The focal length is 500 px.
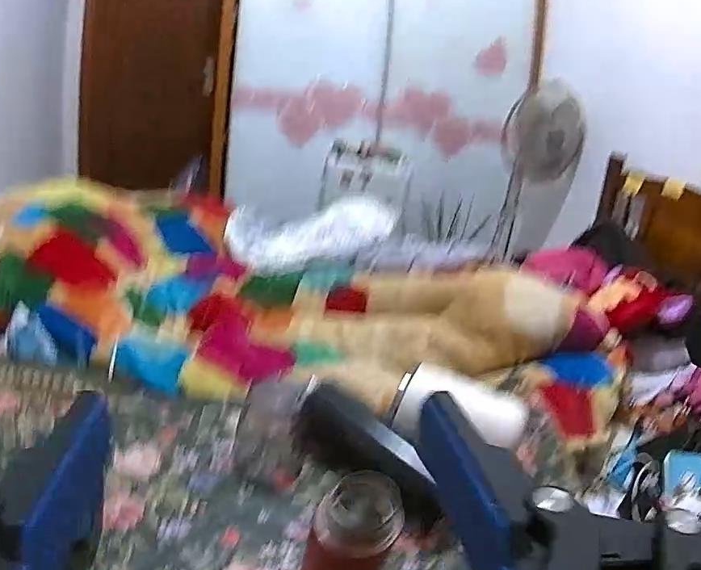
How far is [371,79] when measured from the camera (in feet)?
7.084

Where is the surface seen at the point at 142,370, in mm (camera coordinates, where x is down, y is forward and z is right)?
(132, 691, -308)

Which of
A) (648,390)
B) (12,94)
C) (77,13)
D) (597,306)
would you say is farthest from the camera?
(77,13)

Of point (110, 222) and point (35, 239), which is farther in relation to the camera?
point (110, 222)

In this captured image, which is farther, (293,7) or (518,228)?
(518,228)

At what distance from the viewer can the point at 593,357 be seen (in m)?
0.887

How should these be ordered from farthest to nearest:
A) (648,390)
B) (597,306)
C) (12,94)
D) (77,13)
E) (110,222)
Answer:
(77,13)
(12,94)
(597,306)
(648,390)
(110,222)

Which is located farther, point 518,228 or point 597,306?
point 518,228

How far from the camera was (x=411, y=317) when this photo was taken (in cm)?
91.7

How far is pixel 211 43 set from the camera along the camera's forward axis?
2.468m

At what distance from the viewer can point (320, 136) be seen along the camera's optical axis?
2232mm

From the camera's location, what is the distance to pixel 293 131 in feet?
7.237

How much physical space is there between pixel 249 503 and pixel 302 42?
2.085 m

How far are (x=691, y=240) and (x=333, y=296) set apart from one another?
1.129m

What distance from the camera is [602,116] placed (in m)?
1.770

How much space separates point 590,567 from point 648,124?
1.876m

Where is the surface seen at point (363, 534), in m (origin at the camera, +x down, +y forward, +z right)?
(0.157, 0.287, 0.013)

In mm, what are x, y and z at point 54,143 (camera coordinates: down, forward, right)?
(-821, 2397, -1671)

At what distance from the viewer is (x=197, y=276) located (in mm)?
991

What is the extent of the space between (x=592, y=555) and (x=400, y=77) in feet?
7.666

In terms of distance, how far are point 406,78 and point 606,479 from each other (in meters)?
1.923

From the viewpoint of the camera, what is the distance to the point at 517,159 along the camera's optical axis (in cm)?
189.1

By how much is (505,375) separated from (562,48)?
189.3 cm
